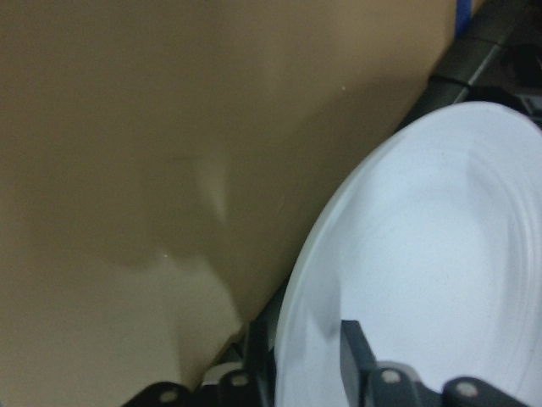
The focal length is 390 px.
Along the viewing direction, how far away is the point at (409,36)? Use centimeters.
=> About 18.1cm
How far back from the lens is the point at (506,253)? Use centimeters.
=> About 21.5cm
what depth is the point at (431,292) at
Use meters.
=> About 0.198m
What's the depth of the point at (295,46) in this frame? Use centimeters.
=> About 16.1cm
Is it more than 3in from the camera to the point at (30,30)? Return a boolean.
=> True
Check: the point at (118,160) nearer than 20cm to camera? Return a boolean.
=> True
